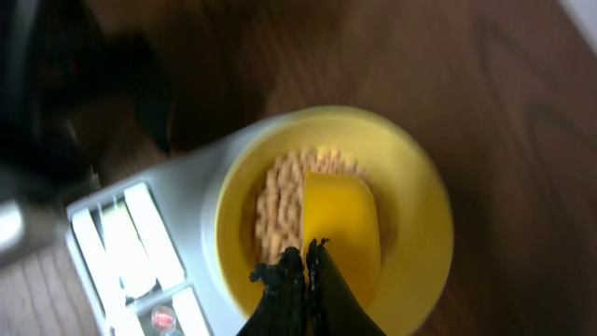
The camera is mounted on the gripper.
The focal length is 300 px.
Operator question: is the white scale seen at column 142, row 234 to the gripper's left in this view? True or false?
True.

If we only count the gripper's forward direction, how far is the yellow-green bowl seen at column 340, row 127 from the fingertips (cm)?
8.5 cm.

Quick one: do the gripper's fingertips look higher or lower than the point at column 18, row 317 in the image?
Higher.

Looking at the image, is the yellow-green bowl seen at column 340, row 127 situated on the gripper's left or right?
Right.

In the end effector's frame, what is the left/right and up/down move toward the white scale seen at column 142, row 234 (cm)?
9.8 cm to the left, then 4.8 cm down.

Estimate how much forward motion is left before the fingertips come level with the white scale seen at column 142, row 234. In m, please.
0.084 m.

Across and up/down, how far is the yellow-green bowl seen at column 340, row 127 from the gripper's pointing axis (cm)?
2.4 cm to the right, then 2.3 cm up.

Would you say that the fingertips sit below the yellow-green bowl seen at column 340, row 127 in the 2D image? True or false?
True.

